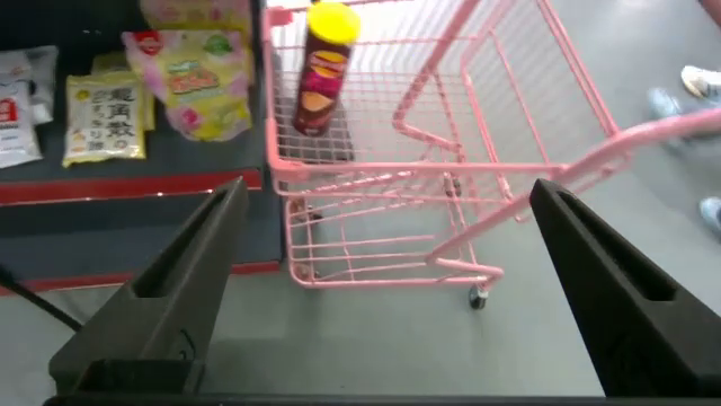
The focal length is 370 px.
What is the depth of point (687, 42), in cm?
190.2
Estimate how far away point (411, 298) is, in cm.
113.4
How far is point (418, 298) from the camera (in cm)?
113.6
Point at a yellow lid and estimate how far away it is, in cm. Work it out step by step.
Location: (334, 21)
Edges: (308, 19), (359, 26)
Size in the image = sqrt((359 - 308)**2 + (26 - 19)**2) = 51 px
Real size ~ 6.4 cm
Depth = focal length * real size / size in the image = 370 * 6.4 / 51 = 46.4 cm
